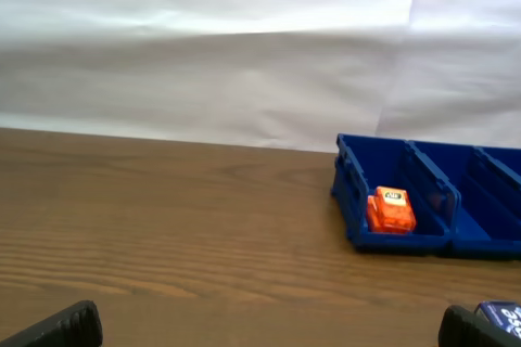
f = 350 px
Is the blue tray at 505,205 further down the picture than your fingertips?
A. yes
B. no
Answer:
B
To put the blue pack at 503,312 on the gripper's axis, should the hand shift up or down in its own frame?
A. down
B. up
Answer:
A
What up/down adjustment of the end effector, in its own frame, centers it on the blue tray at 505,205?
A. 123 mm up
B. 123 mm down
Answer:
B
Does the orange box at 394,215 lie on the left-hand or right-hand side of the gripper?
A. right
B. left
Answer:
A
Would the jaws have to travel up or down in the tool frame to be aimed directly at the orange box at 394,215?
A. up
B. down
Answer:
B
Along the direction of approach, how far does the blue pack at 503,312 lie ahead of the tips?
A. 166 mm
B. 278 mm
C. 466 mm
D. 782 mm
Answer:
A
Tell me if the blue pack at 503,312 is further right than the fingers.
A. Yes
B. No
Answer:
A
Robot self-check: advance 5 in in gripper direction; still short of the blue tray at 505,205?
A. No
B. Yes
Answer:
B
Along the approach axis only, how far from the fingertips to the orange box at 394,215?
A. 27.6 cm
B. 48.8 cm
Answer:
A
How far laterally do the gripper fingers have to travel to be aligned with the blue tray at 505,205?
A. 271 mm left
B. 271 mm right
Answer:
B
